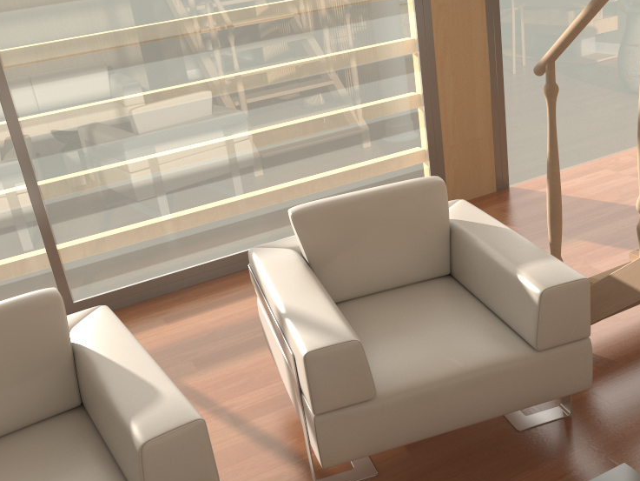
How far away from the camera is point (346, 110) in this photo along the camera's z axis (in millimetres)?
4170

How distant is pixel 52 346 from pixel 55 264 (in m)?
1.56

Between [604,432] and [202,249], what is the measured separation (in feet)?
7.49

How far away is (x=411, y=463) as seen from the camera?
97.0 inches

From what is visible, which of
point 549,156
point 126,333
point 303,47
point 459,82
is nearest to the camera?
point 126,333

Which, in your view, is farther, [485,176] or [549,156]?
[485,176]

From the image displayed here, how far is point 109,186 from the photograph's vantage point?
12.3ft

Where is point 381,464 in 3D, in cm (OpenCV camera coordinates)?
(20, 73, 248)

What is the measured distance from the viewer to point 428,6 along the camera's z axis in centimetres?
420

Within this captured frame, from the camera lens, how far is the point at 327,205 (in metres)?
2.69

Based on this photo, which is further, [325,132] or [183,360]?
[325,132]

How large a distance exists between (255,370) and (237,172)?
1.23 meters

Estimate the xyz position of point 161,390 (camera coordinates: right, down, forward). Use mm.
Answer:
(-408, 385, 1993)

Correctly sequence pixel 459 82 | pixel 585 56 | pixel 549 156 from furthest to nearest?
pixel 585 56, pixel 459 82, pixel 549 156

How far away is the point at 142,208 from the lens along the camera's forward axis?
12.6ft

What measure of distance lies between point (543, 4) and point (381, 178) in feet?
4.69

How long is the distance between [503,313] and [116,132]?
2.13m

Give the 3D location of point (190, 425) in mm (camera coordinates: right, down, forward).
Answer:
(-307, 440, 1838)

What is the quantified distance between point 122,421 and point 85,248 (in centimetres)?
203

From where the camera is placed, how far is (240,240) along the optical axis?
13.5 ft

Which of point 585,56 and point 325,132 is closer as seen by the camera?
point 325,132

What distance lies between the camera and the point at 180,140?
3.84m

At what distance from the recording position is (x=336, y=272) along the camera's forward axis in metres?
2.69
